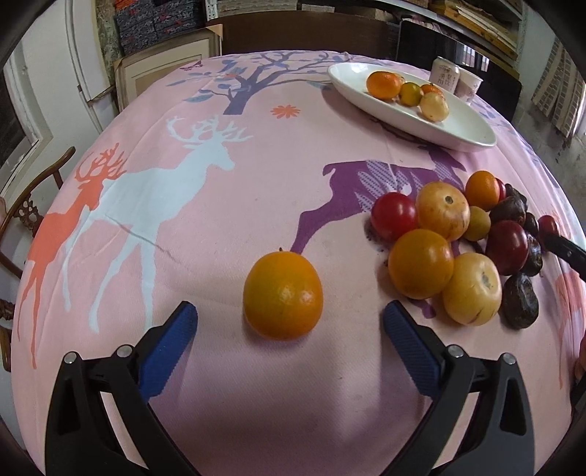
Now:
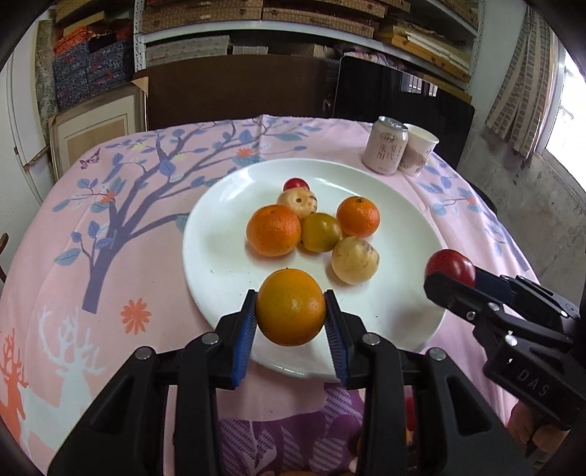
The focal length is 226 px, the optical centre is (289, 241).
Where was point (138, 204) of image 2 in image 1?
[266, 75]
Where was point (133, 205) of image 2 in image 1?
[262, 75]
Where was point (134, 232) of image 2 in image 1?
[270, 84]
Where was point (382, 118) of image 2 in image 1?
[440, 57]
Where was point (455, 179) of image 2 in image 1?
[498, 116]
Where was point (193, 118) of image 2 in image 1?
hidden
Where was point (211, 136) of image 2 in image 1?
[309, 55]
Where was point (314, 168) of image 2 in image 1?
hidden
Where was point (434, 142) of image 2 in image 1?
[479, 79]
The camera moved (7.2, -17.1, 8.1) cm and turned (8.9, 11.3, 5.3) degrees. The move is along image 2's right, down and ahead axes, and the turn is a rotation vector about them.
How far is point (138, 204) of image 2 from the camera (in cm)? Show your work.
In image 1: (266, 75)
Lens distortion: too large to triangulate
Estimated depth ~ 24.0 cm
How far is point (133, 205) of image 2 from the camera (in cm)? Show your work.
In image 1: (262, 75)
Lens distortion: too large to triangulate
Estimated depth ~ 23.9 cm
